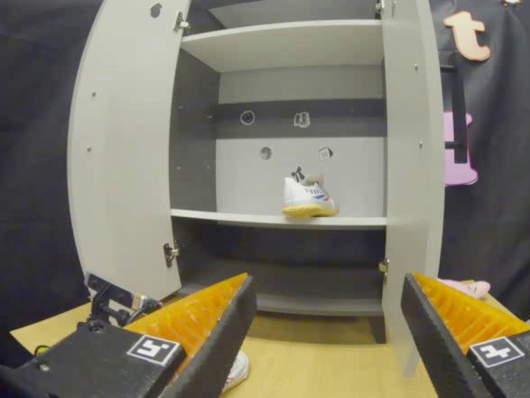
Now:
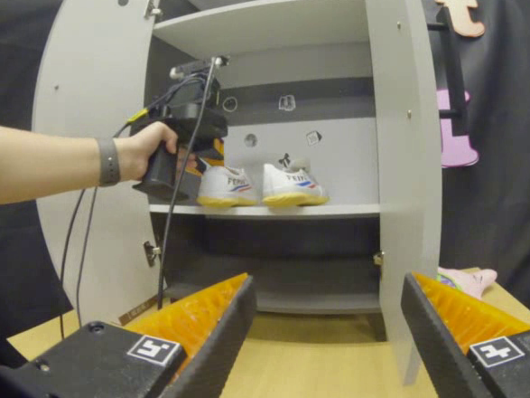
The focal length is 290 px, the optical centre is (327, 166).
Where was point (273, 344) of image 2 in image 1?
[279, 344]
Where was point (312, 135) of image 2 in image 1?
[324, 151]
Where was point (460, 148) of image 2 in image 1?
[462, 168]
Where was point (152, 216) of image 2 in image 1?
[172, 220]
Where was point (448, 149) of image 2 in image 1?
[450, 169]
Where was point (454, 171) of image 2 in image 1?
[455, 189]
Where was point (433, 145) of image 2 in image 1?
[438, 164]
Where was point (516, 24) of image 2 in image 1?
[520, 48]
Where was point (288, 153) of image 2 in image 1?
[301, 167]
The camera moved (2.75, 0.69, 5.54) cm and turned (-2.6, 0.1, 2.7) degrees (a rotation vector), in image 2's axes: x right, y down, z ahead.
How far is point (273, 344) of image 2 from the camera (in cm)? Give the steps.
Same point in image 1: (279, 344)
Lens distortion: too large to triangulate
Depth by eye ≈ 48.8 cm
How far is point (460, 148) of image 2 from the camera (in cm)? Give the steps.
Same point in image 1: (462, 168)
Lens distortion: too large to triangulate
Depth by eye ≈ 92.2 cm
